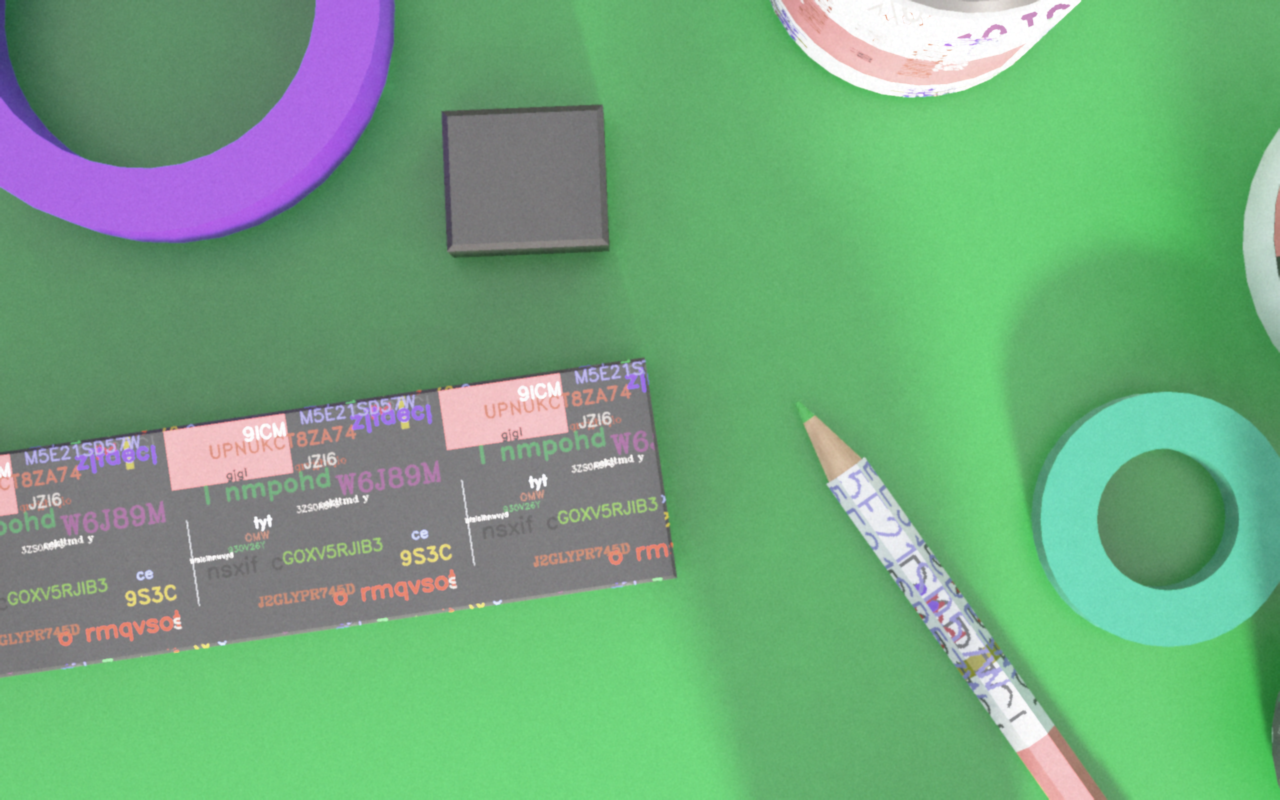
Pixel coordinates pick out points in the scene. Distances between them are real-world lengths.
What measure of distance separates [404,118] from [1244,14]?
0.195 meters

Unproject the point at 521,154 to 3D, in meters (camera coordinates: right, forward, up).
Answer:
(-0.026, 0.794, 0.054)

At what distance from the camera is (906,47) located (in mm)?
725

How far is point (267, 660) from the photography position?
0.827m

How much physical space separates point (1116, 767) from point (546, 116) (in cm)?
19.9

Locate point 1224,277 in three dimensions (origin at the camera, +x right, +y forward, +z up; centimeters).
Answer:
(13.4, 82.8, 2.8)

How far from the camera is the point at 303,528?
2.587 feet

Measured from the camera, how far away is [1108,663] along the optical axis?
2.714ft

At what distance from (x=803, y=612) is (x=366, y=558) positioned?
4.16 inches

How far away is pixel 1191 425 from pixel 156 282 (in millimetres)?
238

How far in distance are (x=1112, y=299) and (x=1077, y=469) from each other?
44mm

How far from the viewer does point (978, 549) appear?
827 mm

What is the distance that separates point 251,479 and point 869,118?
0.165 metres

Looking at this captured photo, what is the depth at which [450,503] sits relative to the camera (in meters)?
0.789

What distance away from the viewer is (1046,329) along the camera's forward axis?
82.8 cm

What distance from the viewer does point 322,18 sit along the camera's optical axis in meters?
0.780

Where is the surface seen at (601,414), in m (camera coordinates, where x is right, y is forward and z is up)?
(-0.008, 0.789, -0.003)

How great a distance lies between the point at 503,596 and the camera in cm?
78.9
